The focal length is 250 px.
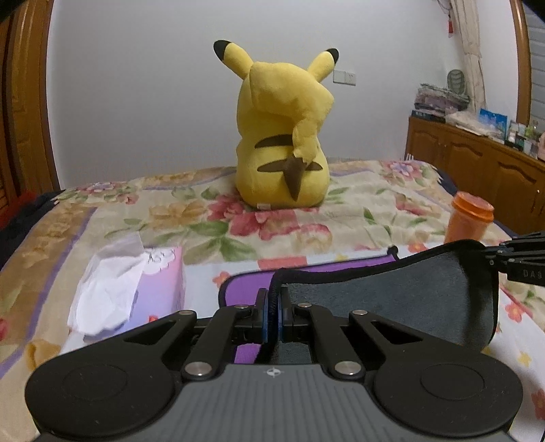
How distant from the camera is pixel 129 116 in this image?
1.216 meters

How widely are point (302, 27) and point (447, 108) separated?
42.90 inches

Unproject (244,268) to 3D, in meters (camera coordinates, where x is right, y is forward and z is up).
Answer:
(-0.046, 0.371, -0.049)

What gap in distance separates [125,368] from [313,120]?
0.535 meters

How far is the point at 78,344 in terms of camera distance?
8.38 inches

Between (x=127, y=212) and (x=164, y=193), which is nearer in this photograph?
(x=127, y=212)

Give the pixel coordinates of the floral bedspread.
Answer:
[306, 217]

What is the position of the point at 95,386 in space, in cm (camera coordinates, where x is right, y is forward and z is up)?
(-4.4, 4.2, -3.7)

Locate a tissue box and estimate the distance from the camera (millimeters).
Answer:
(153, 289), 238 millimeters

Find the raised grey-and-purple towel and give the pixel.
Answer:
(391,295)

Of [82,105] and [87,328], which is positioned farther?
[82,105]

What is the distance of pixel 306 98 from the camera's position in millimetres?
469

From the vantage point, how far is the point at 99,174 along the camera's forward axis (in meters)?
1.339

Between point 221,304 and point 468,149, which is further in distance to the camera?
point 468,149

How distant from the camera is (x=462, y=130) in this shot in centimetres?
113.9

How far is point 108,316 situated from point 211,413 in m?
0.208

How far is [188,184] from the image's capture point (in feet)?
2.385

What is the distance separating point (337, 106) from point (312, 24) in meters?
0.593

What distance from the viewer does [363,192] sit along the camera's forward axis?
2.329ft

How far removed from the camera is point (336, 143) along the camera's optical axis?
5.325 ft
